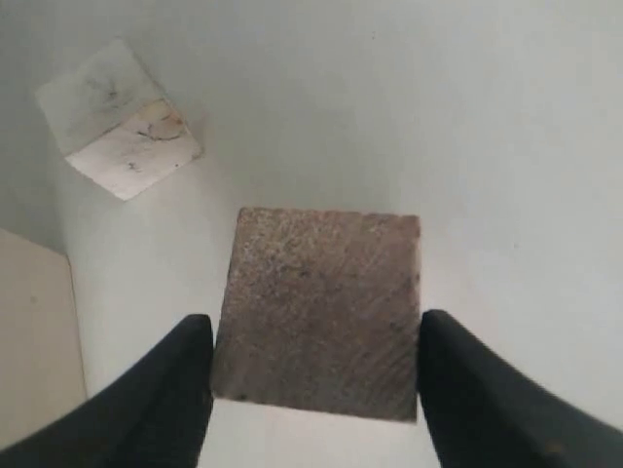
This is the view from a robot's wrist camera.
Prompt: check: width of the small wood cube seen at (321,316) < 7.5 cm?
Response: yes

